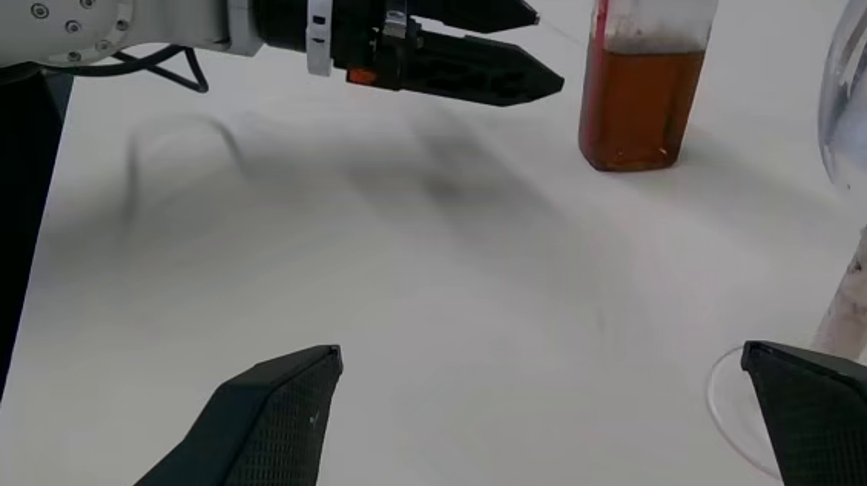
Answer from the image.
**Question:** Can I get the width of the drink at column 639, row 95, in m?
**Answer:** I'd put it at 0.058 m.

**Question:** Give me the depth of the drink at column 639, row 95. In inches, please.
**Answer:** Roughly 12.8 in from the viewpoint.

